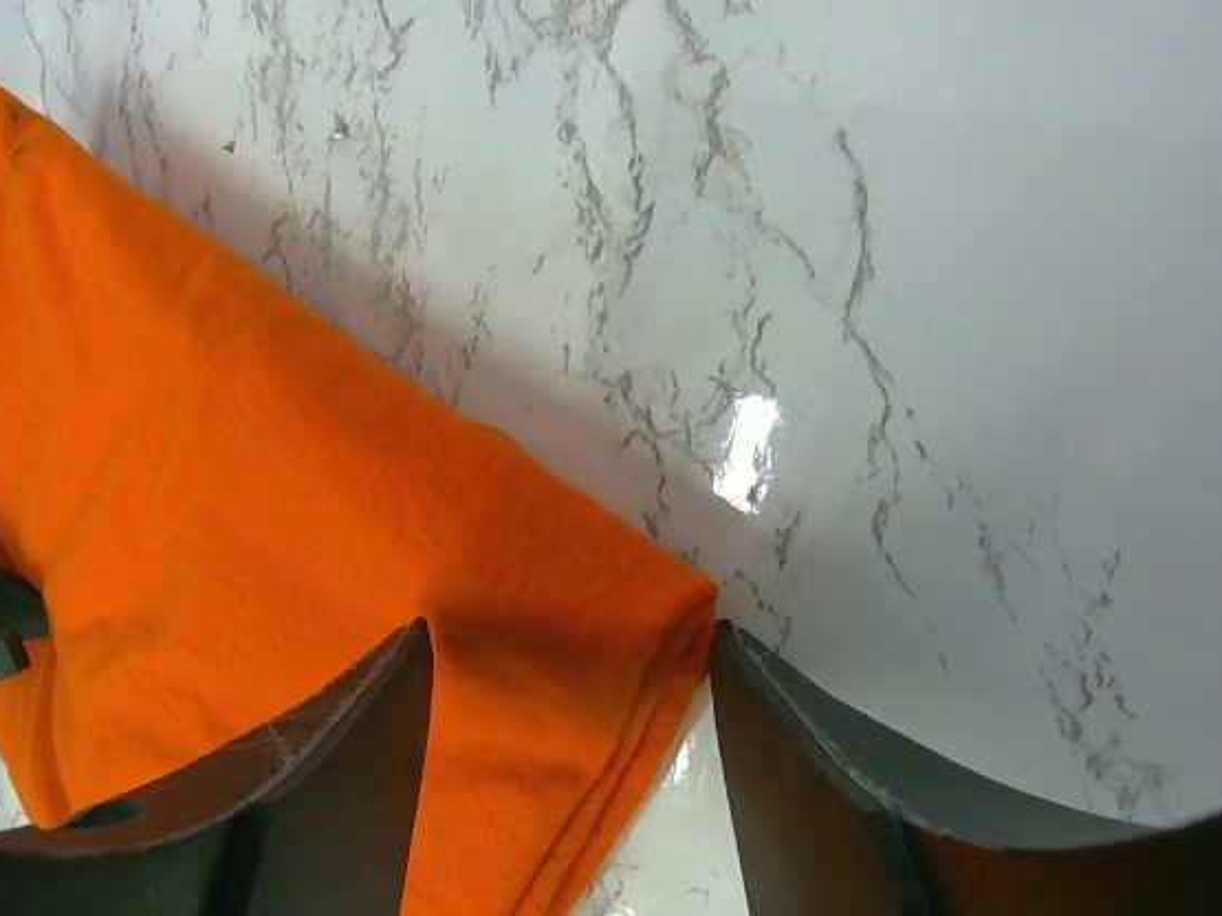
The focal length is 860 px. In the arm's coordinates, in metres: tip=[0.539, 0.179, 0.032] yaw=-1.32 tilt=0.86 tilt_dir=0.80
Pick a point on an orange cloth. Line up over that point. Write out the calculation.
Orange cloth: at (230, 500)
Going straight down, the gripper lands at: (591, 640)
Error right in the image ≈ -0.097 m
Error up in the image ≈ 0.020 m
Image right, in the arm's axes = (cos(yaw), sin(yaw)) = (cos(-1.32), sin(-1.32)) = (0.248, -0.969)
Image up, in the arm's axes = (-sin(yaw), cos(yaw)) = (0.969, 0.248)
Move = error right * image right + error up * image up = -0.097 * (0.248, -0.969) + 0.020 * (0.969, 0.248) = (-0.005, 0.099) m
Goal = tip + move = (0.539, 0.179) + (-0.005, 0.099) = (0.534, 0.278) m
Length of the move = sqrt((-0.005)^2 + 0.099^2) = 0.099 m
Already lined up (within 0.02 m)? 0.099 >= 0.02, so no
